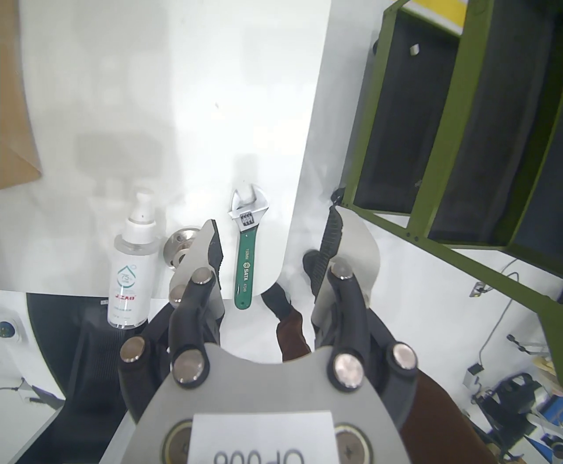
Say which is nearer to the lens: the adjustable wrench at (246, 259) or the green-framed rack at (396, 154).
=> Between the adjustable wrench at (246, 259) and the green-framed rack at (396, 154), the one more in the foreground is the adjustable wrench.
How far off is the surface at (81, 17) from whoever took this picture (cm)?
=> The range from the camera to the surface at (81, 17) is 15 cm.
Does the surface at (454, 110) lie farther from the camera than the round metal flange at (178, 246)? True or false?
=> True.
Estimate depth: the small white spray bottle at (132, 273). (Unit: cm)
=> Looking through the camera, the small white spray bottle at (132, 273) is about 19 cm away.
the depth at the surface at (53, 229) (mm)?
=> The z-distance from the camera to the surface at (53, 229) is 200 mm.
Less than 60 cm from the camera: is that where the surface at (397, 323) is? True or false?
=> False.
